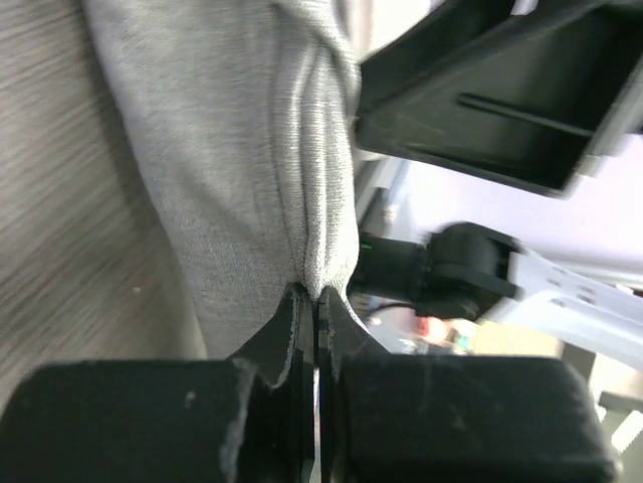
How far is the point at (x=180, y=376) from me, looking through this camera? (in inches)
approximately 1.3 in
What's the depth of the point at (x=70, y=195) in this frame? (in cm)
approximately 14.0 cm
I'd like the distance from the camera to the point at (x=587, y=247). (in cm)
approximately 64.1 cm
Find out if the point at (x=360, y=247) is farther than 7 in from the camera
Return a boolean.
true
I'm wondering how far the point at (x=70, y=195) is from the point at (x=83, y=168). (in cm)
approximately 1.1 cm
